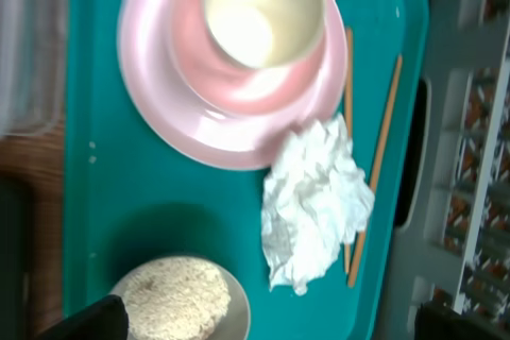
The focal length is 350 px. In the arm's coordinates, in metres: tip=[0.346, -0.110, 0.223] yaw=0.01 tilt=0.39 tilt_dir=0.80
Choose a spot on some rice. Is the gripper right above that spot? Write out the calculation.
Rice: at (176, 296)
Going straight down, the gripper lands at: (202, 185)
Offset right in the image: about -0.027 m
Offset up in the image: about -0.099 m
Image right, in the arm's axes = (cos(yaw), sin(yaw)) = (cos(0.01), sin(0.01)) = (1.000, 0.010)
Image up, in the arm's axes = (-sin(yaw), cos(yaw)) = (-0.010, 1.000)
Move = offset right * image right + offset up * image up = -0.027 * (1.000, 0.010) + (-0.099) * (-0.010, 1.000) = (-0.026, -0.099) m
Goal = tip + move = (0.346, -0.110) + (-0.026, -0.099) = (0.320, -0.209) m
Distance to move = sqrt((-0.026)^2 + (-0.099)^2) = 0.102 m
Lined up (within 0.02 m)? 0.102 >= 0.02, so no
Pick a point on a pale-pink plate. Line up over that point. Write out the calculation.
Pale-pink plate: at (231, 142)
Going straight down, the gripper lands at: (202, 185)
Offset right in the image: about 0.025 m
Offset up in the image: about 0.038 m
Image right, in the arm's axes = (cos(yaw), sin(yaw)) = (cos(0.01), sin(0.01)) = (1.000, 0.010)
Image up, in the arm's axes = (-sin(yaw), cos(yaw)) = (-0.010, 1.000)
Move = offset right * image right + offset up * image up = 0.025 * (1.000, 0.010) + 0.038 * (-0.010, 1.000) = (0.025, 0.038) m
Goal = tip + move = (0.346, -0.110) + (0.025, 0.038) = (0.371, -0.072) m
Distance to move = sqrt(0.025^2 + 0.038^2) = 0.045 m
Lined up already (within 0.02 m)? 0.045 >= 0.02, so no
